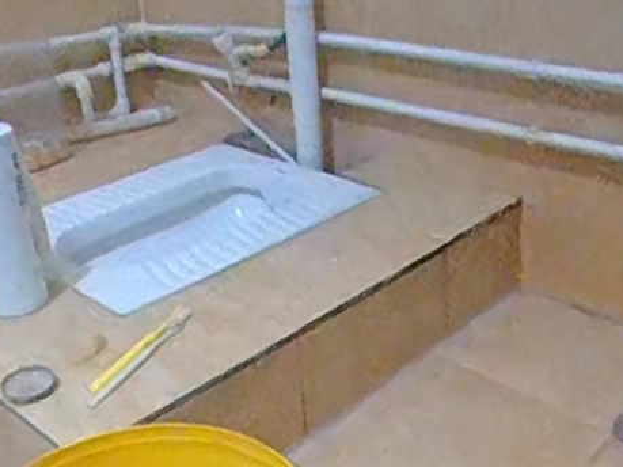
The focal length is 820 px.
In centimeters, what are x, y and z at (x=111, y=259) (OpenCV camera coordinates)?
(-29.2, 3.9, 120.8)

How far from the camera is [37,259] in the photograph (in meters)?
1.084

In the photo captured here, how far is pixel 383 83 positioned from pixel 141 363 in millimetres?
801

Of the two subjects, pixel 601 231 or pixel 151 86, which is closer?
pixel 601 231

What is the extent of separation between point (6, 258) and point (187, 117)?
103.8 cm

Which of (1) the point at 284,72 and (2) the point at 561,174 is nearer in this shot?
(2) the point at 561,174

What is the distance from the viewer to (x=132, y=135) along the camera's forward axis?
6.478 ft

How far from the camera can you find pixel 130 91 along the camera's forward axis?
6.759ft

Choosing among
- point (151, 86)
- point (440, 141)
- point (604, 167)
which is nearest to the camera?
point (604, 167)

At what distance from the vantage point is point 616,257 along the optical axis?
134.2 centimetres

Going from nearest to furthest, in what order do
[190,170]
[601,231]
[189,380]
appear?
1. [189,380]
2. [601,231]
3. [190,170]

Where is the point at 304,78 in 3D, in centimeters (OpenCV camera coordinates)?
(-1.4, -31.2, 165.2)

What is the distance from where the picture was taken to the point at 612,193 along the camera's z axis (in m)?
1.217

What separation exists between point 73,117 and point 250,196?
0.627 meters

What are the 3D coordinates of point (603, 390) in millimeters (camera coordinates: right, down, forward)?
(374, 201, 1053)

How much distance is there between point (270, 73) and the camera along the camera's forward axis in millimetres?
1766

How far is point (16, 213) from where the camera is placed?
1033 millimetres

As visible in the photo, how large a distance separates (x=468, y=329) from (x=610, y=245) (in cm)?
32.7

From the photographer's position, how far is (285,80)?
1748mm

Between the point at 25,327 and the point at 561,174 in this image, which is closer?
the point at 25,327

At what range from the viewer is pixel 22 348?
0.996 m

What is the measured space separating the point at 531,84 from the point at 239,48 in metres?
0.733

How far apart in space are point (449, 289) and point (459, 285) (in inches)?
0.67
